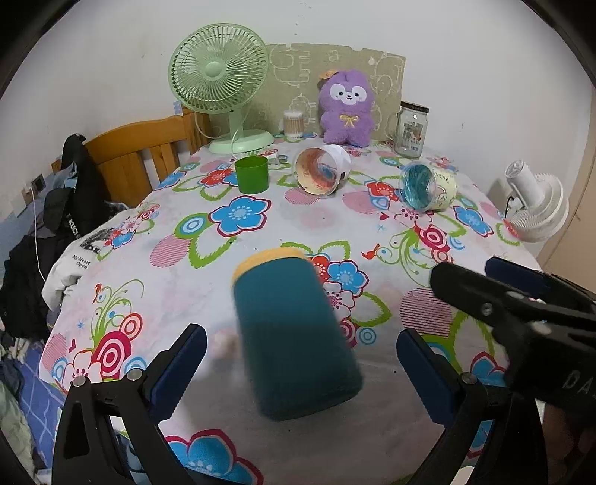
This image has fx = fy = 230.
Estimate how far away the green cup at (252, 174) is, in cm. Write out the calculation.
Actual size ≈ 4.7 cm
Opposite edges: (236, 175), (268, 174)
Size in pixels = √((268 − 236)² + (175 − 174)²) = 32 px
Distance = focal length × actual size ÷ size in pixels = 230 × 4.7 ÷ 32 = 33.8 cm
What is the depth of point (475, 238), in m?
0.26
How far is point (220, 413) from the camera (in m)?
0.13
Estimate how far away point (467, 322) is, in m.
0.17
